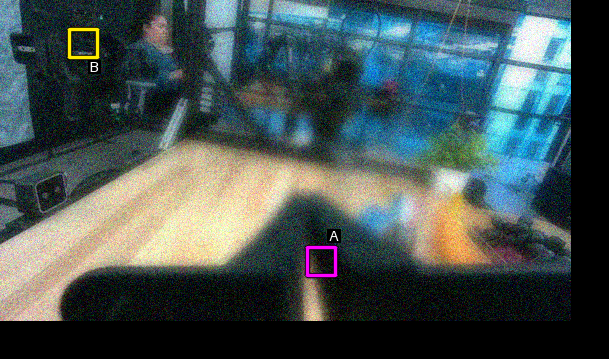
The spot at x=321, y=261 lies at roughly 3 inches from the camera.
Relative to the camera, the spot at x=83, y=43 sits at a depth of 28 inches.
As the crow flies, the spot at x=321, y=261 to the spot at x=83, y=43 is 34 inches.
